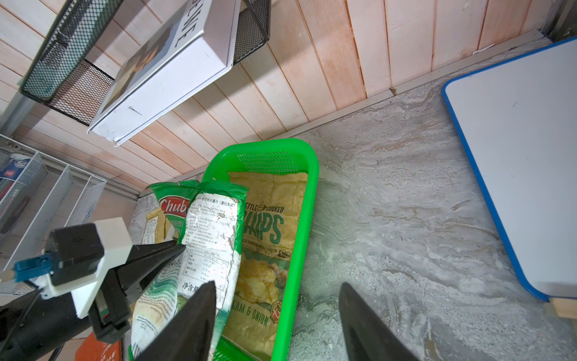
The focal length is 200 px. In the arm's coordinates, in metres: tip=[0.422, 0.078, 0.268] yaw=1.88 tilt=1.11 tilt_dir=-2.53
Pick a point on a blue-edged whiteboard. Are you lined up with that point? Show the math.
Blue-edged whiteboard: pixel (511, 103)
Spot straight below the gripper: (374, 308)
Error right in the picture ≈ 0.234 m
Error up in the picture ≈ 0.224 m
Picture right, in the arm's axes = (cos(yaw), sin(yaw)) = (cos(1.88), sin(1.88)) = (-0.304, 0.953)
Picture up, in the arm's axes = (-sin(yaw), cos(yaw)) = (-0.953, -0.304)
Move = error right × picture right + error up × picture up = 0.234 × (-0.304, 0.953) + 0.224 × (-0.953, -0.304) = (-0.285, 0.155) m
Goal = tip + move = (0.422, 0.078) + (-0.285, 0.155) = (0.137, 0.233) m
Length of the move = √((-0.285)² + 0.155²) = 0.324 m
Lined up (within 0.02 m)? 0.324 ≥ 0.02, so no
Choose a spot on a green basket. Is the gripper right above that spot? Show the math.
Green basket: pixel (283, 155)
Spot straight below the gripper: (374, 308)
Error right in the picture ≈ -0.093 m
Error up in the picture ≈ 0.225 m
Picture right, in the arm's axes = (cos(yaw), sin(yaw)) = (cos(1.88), sin(1.88)) = (-0.304, 0.953)
Picture up, in the arm's axes = (-sin(yaw), cos(yaw)) = (-0.953, -0.304)
Move = error right × picture right + error up × picture up = -0.093 × (-0.304, 0.953) + 0.225 × (-0.953, -0.304) = (-0.186, -0.157) m
Goal = tip + move = (0.422, 0.078) + (-0.186, -0.157) = (0.236, -0.079) m
Length of the move = √((-0.186)² + (-0.157)²) = 0.243 m
Lined up (within 0.02 m)? 0.243 ≥ 0.02, so no
